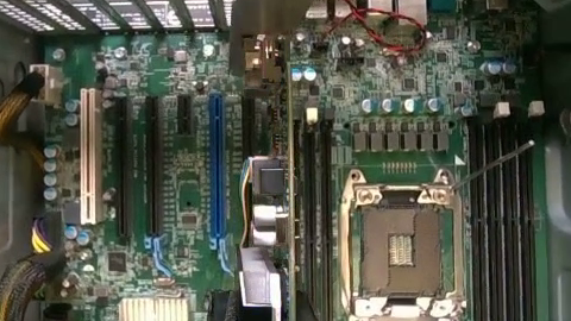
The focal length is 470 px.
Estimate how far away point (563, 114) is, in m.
0.28
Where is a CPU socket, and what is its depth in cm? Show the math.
Position in the image: (401, 250)
Opposite edges: (347, 250), (463, 250)
Size in the image = 463 - 347 = 116 px
True size ~ 7.3 cm
Depth = focal length * true size / size in the image = 470 * 7.3 / 116 = 29.6 cm
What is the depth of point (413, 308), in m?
0.29
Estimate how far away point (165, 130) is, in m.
0.31
